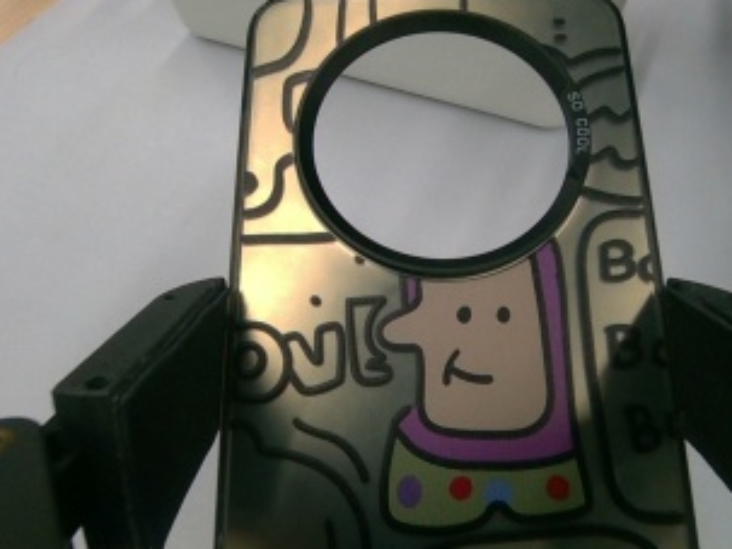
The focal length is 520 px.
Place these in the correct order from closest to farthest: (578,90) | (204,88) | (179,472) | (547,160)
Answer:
(179,472) → (578,90) → (547,160) → (204,88)

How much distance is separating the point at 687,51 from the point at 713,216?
0.396 feet

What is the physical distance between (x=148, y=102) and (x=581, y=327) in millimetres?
316

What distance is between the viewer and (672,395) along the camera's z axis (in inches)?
3.13

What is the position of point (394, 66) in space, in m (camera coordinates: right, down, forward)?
(0.016, -0.115, 0.289)

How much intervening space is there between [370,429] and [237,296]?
3.1cm

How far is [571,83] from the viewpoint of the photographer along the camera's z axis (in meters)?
0.094

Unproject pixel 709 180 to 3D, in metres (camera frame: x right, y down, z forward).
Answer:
(0.176, -0.048, 0.260)

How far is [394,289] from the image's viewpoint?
85 millimetres

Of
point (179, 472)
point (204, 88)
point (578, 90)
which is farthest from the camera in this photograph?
point (204, 88)

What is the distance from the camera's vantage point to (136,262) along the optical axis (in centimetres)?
26.8

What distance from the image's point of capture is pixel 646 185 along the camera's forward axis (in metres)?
0.089

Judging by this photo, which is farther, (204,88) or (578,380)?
(204,88)

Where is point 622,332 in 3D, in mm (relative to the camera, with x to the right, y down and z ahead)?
(41, 9, 82)

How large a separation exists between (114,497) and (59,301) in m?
0.235

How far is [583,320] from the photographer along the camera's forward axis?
0.082 metres

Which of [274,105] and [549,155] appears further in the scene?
[549,155]

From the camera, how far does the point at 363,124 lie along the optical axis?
0.299 m

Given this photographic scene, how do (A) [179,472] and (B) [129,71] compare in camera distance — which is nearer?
(A) [179,472]

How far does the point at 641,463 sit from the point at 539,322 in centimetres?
2.6

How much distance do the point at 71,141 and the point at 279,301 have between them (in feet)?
0.956

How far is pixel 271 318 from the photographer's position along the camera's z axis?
3.39 inches

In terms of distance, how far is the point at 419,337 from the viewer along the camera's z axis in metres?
0.083
